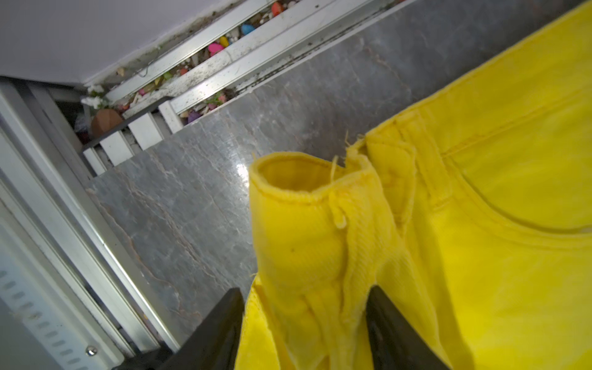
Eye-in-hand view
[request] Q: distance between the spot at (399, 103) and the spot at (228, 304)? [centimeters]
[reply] 12.8 cm.
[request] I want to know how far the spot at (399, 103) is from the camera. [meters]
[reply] 0.119 m.
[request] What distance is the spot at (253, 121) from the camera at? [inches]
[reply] 5.1 in.
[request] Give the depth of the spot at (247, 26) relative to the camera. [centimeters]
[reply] 16.1 cm.
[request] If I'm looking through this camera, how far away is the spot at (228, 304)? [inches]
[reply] 3.2 in.
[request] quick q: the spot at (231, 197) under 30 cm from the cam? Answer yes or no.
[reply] Yes.
